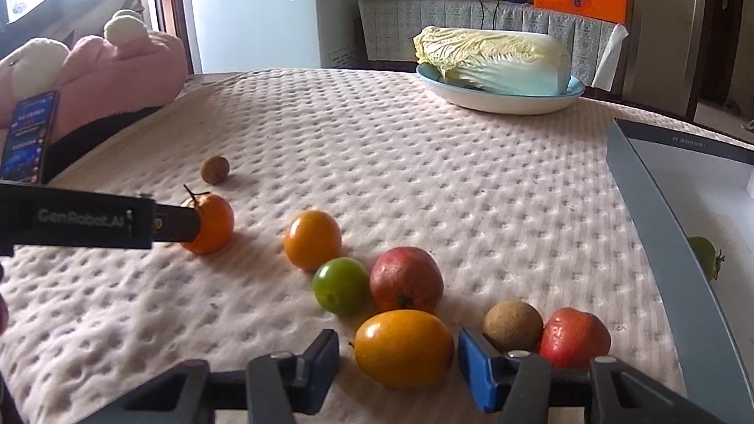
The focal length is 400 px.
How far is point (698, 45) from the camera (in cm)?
141.9
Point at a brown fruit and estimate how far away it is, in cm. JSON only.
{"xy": [511, 324], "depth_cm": 15.6}
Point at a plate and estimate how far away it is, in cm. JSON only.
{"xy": [475, 99], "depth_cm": 38.7}
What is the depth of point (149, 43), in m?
0.412
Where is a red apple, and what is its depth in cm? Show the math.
Position in the image: (406, 276)
Edge pixels: (370, 278), (442, 280)
Apparent size = √((442 - 370)² + (280 - 278)²) = 72 px
Real size ≈ 3.2 cm
Distance from the camera = focal length × real size / apparent size = 400 × 3.2 / 72 = 17.8 cm
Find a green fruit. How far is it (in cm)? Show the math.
Position in the image: (341, 283)
Edge pixels: (329, 260), (355, 312)
Apparent size = √((355 - 329)² + (312 - 260)²) = 58 px
Real size ≈ 2.7 cm
Distance from the camera = focal length × real size / apparent size = 400 × 2.7 / 58 = 18.6 cm
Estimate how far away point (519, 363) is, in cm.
9.3
